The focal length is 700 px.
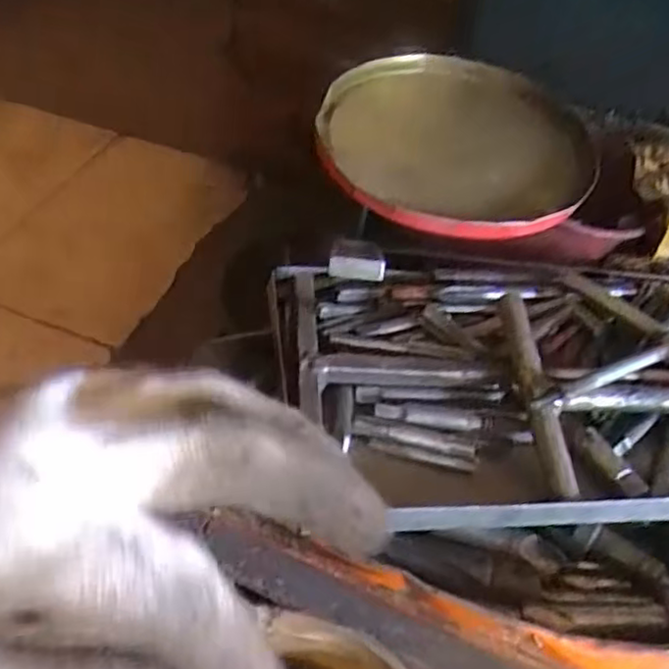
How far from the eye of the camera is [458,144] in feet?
1.512

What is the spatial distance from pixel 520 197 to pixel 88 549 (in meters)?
0.365

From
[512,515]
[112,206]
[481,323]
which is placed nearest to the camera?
[512,515]

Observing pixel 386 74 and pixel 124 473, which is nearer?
pixel 124 473

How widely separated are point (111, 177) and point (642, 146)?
724 mm

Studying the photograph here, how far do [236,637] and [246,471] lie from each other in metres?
0.042

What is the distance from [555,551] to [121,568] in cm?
22.1

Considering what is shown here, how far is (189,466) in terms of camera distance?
0.602 ft

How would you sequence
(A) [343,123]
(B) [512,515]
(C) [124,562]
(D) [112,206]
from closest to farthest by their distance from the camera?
1. (C) [124,562]
2. (B) [512,515]
3. (A) [343,123]
4. (D) [112,206]

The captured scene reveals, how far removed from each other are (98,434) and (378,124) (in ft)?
1.134

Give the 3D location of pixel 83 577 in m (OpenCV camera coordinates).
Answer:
(-0.057, 0.055, 0.158)

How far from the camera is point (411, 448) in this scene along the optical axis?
12.41 inches

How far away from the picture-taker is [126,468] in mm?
178

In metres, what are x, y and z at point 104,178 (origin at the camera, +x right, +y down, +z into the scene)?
(-0.320, -0.217, 0.970)

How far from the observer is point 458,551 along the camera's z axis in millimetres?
308

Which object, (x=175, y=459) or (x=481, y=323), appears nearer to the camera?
(x=175, y=459)

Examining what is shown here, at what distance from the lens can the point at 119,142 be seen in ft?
3.337

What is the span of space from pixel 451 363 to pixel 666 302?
15.4cm

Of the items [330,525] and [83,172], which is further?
[83,172]

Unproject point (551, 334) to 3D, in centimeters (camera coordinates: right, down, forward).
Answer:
(11.7, 0.0, 37.5)

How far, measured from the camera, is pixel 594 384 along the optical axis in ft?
1.051

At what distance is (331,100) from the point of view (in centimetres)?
47.8

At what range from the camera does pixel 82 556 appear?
158mm
